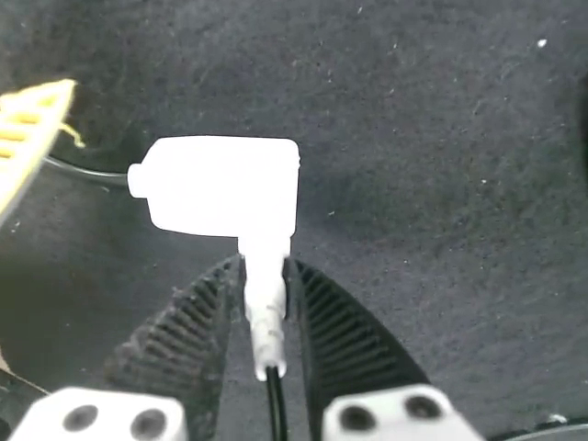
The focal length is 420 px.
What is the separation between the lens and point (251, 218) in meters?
0.133

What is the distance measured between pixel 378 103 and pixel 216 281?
72 millimetres

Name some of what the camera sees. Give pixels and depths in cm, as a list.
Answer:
- white outlet socket block (220, 185): 13.0 cm
- slim white plug (265, 312): 12.2 cm

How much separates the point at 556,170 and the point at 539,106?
0.081 feet

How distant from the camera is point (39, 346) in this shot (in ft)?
0.689

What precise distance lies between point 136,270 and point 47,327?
0.066 metres

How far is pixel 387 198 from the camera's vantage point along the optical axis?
147mm

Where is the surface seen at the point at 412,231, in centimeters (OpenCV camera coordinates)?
(4.6, 0.6, 15.4)

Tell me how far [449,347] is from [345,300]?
10.4 cm

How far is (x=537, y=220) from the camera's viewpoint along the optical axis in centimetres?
14.8

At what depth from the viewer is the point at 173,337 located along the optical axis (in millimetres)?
94

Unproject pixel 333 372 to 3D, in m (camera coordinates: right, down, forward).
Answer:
(0.009, 0.033, 0.086)

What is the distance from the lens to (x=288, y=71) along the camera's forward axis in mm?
124

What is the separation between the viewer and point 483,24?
114mm

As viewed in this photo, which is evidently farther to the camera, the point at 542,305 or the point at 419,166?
the point at 542,305

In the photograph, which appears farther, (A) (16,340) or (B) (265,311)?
(A) (16,340)

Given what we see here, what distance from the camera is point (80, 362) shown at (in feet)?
0.704

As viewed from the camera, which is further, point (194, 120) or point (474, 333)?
point (474, 333)
